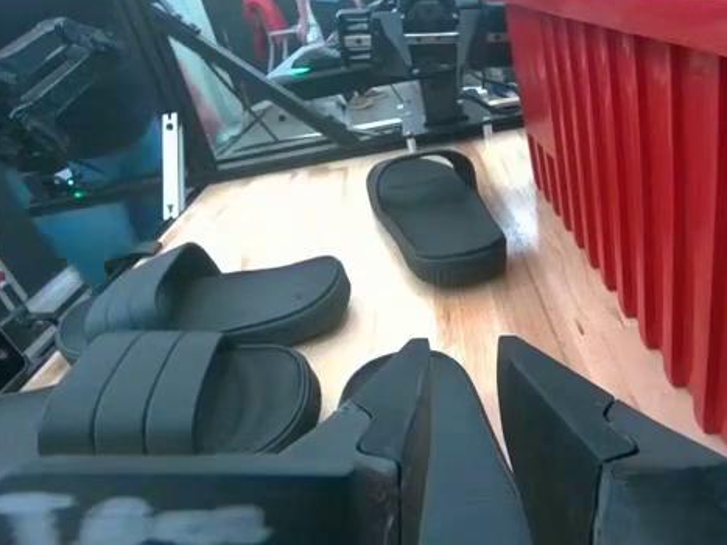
Measured from the fingertips, the strap seen at column 129, row 309 is 320 mm away.
In this camera frame, the fingers aim at the bin seen at column 718, row 108 once they move up.
Looking down the gripper's axis, the fingertips are behind the bin seen at column 718, row 108 by 63 mm.
